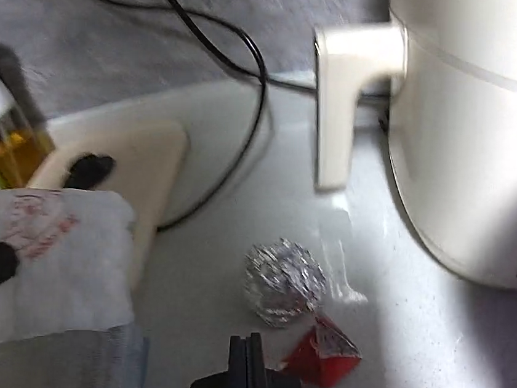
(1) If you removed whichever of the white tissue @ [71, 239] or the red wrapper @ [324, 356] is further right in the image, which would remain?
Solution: the white tissue
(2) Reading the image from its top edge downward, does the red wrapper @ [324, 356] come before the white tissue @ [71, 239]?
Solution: no
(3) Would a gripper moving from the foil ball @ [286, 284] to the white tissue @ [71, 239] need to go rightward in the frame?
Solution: no
